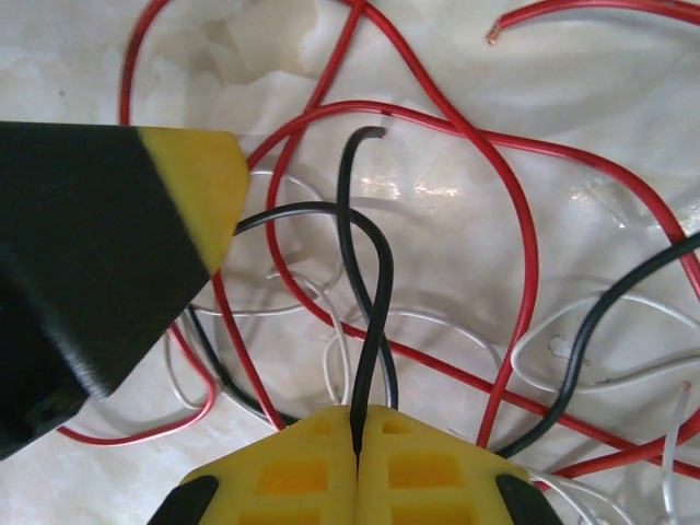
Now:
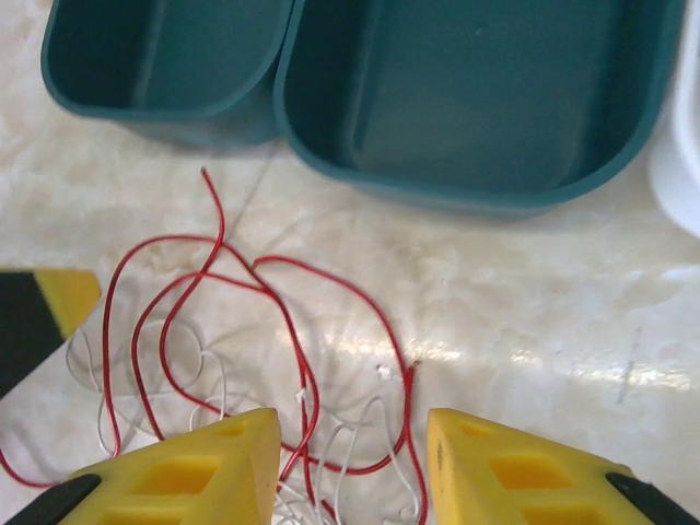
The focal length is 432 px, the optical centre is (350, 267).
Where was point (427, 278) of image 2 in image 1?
out of view
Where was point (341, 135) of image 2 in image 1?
out of view
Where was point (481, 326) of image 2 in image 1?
out of view
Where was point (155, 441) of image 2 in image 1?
[263, 393]
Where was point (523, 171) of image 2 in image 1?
out of view
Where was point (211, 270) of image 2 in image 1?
[350, 73]
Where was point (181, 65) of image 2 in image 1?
out of view
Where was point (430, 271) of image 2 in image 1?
out of view
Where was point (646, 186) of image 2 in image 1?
out of view
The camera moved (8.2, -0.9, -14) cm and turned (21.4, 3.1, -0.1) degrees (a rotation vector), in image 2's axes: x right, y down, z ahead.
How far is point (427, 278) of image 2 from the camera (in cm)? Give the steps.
In image 1: out of view, so can't triangulate
Depth ≈ 23.8 cm
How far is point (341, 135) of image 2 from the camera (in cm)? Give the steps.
In image 1: out of view, so can't triangulate
Depth ≈ 25.8 cm
